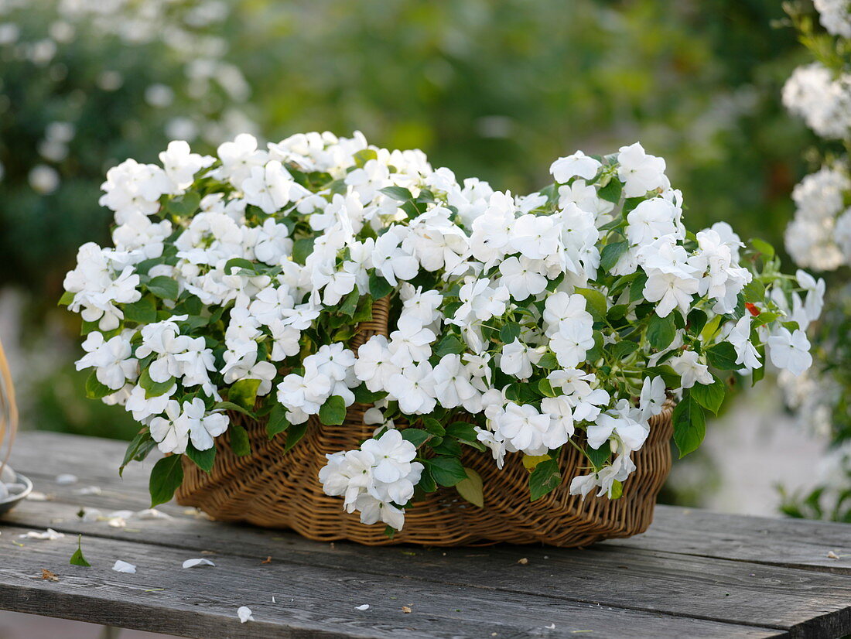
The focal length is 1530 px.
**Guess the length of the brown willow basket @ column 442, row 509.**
Around 1.5 feet

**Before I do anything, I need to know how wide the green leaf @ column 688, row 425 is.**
Around 0.1 feet

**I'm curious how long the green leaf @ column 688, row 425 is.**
Around 0.2 feet

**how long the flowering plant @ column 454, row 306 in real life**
Around 2.2 feet

